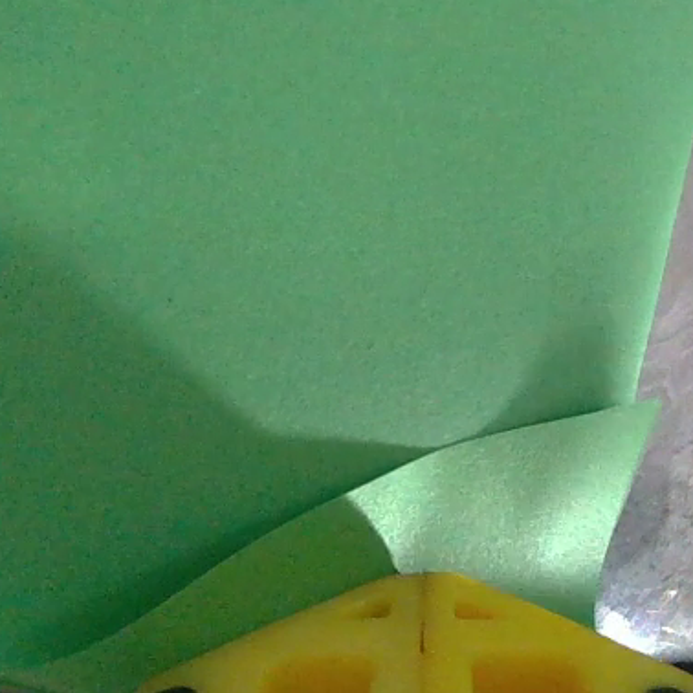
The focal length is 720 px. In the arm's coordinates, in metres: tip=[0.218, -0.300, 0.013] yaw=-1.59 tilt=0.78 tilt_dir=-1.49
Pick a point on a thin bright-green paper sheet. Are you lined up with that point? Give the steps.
Thin bright-green paper sheet: pixel (237, 211)
Spot straight below the gripper: (411, 612)
Offset right in the picture ~ -0.021 m
Offset up in the picture ~ 0.055 m
Picture right, in the arm's axes = (cos(yaw), sin(yaw)) = (cos(-1.59), sin(-1.59)) = (-0.019, -1.000)
Picture up, in the arm's axes = (-sin(yaw), cos(yaw)) = (1.000, -0.019)
Move = offset right * picture right + offset up * picture up = -0.021 * (-0.019, -1.000) + 0.055 * (1.000, -0.019) = (0.055, 0.020) m
Goal = tip + move = (0.218, -0.300) + (0.055, 0.020) = (0.273, -0.280) m
Distance to move = sqrt(0.055**2 + 0.020**2) = 0.059 m
Lined up (within 0.02 m)? 0.059 >= 0.02, so no
